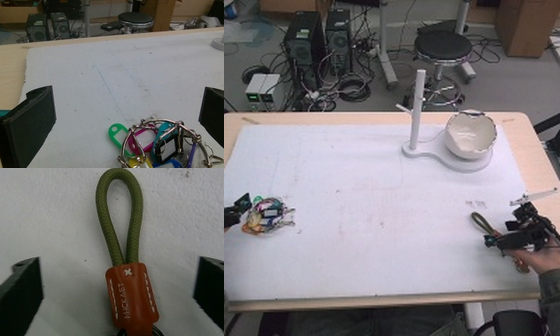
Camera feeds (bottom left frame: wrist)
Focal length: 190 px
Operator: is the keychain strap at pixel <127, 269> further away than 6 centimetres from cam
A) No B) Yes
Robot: B
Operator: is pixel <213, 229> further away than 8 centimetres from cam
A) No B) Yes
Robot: B
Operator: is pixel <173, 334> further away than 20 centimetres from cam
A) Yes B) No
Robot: B
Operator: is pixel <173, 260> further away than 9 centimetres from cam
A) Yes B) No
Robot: A
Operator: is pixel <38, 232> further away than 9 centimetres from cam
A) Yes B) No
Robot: A
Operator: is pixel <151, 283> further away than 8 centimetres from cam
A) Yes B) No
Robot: A
